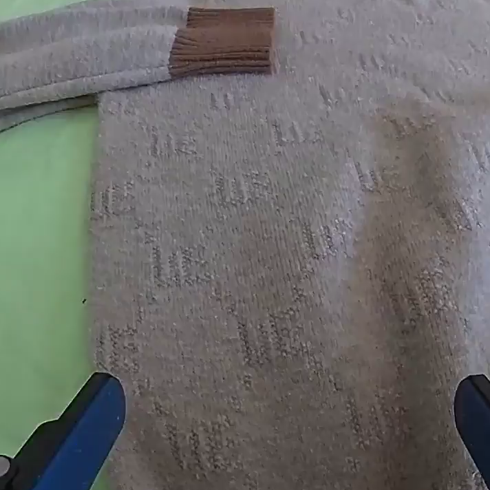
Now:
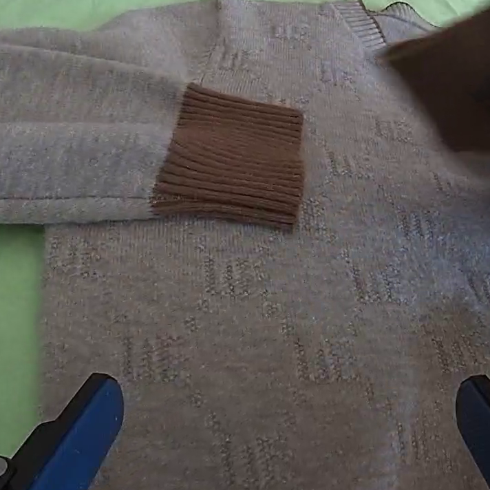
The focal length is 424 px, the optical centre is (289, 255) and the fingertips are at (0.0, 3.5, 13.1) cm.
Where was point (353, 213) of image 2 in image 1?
[319, 60]
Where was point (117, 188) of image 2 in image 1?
[145, 61]
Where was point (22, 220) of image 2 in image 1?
[83, 91]
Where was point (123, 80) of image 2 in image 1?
[145, 14]
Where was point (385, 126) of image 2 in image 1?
[345, 12]
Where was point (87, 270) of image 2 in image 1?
[128, 110]
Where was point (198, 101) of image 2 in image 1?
[198, 16]
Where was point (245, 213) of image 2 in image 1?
[233, 63]
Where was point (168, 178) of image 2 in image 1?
[178, 51]
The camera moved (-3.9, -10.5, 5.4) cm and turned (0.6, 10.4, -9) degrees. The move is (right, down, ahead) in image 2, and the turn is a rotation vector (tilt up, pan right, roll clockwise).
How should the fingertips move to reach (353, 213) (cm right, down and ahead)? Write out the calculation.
In image 1: (319, 60)
Lens distortion: too large to triangulate
Depth ≈ 20.6 cm
Right of the camera = (x - centre x) × depth / focal length = (353 - 289) × 20.6 / 424 = 3.1 cm
Down from the camera = (y - centre y) × depth / focal length = (213 - 255) × 20.6 / 424 = -2.0 cm
From the fingertips = (right, down, depth) - fingertips = (3.1, -2.0, 20.6) - (0.0, 3.5, 13.1) = (3.1, -5.5, 7.5) cm
Between the fingers? no
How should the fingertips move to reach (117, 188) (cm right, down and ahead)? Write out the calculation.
In image 1: (145, 61)
Lens distortion: too large to triangulate
Depth ≈ 16.0 cm
Right of the camera ≈ -7.0 cm
Down from the camera ≈ -2.7 cm
From the fingertips = (right, down, depth) - fingertips = (-7.0, -2.7, 16.0) - (0.0, 3.5, 13.1) = (-7.0, -6.2, 2.9) cm
Between the fingers? no
